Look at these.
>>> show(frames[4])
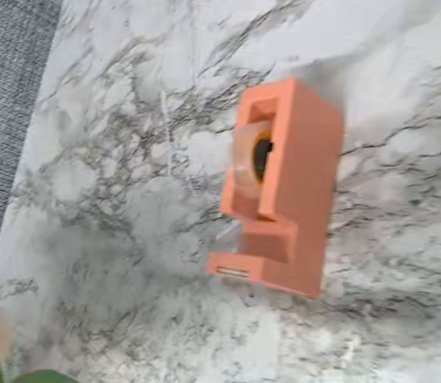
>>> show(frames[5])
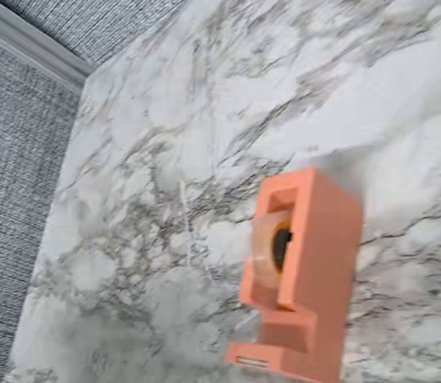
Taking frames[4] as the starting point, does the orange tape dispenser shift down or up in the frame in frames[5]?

down

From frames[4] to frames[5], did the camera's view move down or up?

up

